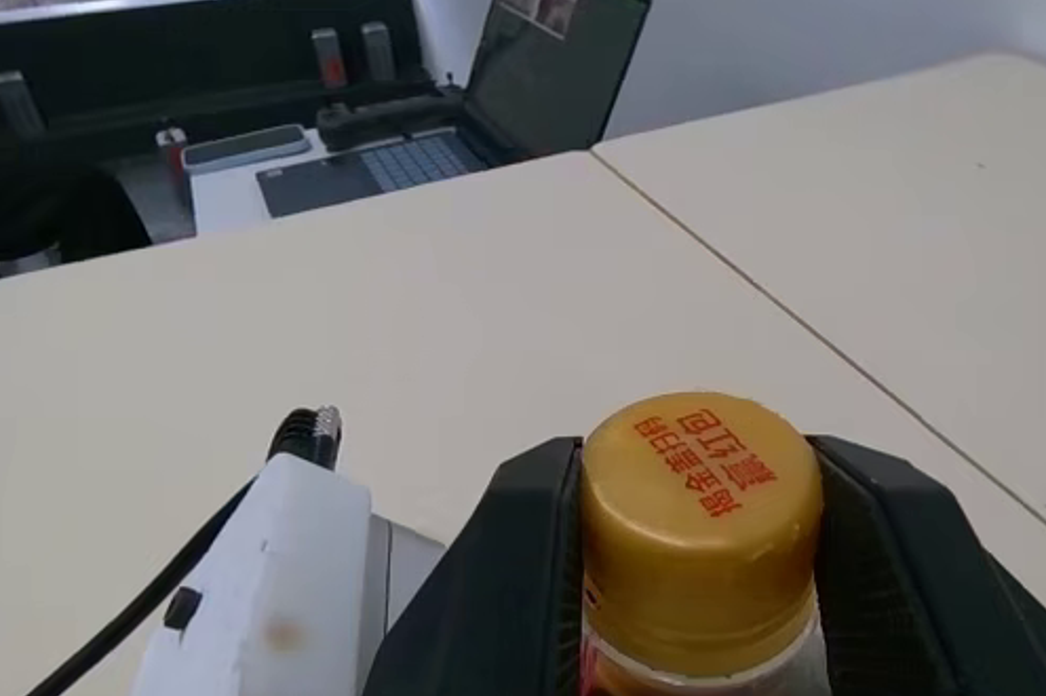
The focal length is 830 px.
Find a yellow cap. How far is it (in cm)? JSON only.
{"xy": [699, 484], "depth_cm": 8.7}
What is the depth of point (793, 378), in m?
0.366
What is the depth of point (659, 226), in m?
0.490
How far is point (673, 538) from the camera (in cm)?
8.0
